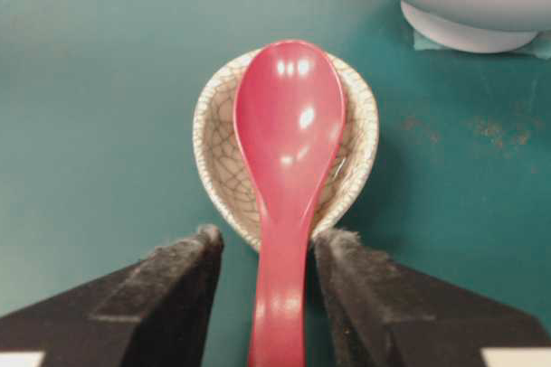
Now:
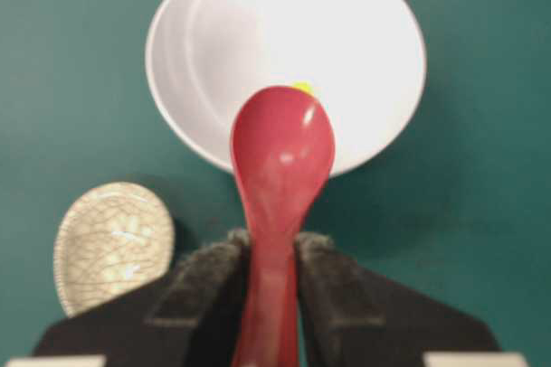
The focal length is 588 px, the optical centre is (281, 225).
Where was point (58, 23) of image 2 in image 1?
out of view
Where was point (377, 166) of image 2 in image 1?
out of view
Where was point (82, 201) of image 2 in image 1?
[230, 68]
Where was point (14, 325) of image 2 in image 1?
[119, 263]
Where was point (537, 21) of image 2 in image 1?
out of view
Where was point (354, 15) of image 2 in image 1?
out of view
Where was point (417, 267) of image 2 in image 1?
out of view
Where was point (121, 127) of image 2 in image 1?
[260, 26]
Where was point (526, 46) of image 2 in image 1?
out of view
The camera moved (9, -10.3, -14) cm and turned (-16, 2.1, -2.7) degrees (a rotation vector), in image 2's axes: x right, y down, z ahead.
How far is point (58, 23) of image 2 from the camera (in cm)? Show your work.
In image 1: out of view, so can't triangulate
Estimated depth ≈ 40.2 cm
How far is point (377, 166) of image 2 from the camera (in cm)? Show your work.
In image 1: out of view, so can't triangulate
Estimated depth ≈ 37.8 cm
